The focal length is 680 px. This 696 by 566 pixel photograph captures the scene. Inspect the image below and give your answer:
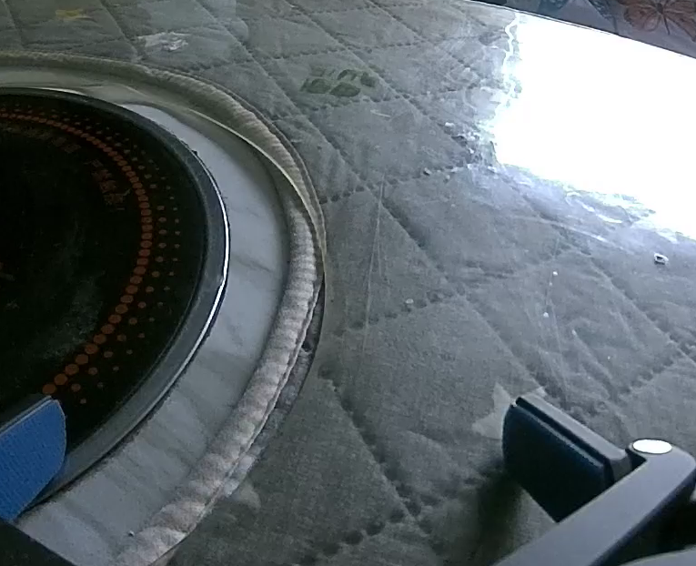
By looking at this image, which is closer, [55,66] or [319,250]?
[319,250]

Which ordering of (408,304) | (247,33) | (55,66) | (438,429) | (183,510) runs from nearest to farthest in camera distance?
1. (183,510)
2. (438,429)
3. (408,304)
4. (55,66)
5. (247,33)

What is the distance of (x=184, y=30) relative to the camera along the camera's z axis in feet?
1.052

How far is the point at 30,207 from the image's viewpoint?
0.176 metres

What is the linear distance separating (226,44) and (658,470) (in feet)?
0.934

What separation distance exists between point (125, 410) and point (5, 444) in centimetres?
3.1

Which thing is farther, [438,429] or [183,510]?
[438,429]

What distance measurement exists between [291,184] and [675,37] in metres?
1.465

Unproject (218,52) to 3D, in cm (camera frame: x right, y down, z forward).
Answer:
(-6.0, -10.9, 30.1)

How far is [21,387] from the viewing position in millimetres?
126

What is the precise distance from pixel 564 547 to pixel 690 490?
26 mm

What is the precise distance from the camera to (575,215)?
0.225m

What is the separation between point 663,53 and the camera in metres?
0.369

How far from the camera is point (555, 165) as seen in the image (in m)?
0.249

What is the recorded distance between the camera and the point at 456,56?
0.321 metres

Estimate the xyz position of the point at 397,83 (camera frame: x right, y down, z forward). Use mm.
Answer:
(23, -88, 290)

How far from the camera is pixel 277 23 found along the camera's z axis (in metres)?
0.335

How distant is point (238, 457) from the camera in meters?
0.131

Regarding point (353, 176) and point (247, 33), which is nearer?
point (353, 176)

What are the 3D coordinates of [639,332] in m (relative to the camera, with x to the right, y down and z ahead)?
(0.085, 0.015, 0.184)

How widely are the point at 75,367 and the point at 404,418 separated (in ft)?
0.246

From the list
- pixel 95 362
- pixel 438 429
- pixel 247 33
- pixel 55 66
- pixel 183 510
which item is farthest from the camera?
pixel 247 33

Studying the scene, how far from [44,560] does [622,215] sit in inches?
8.58
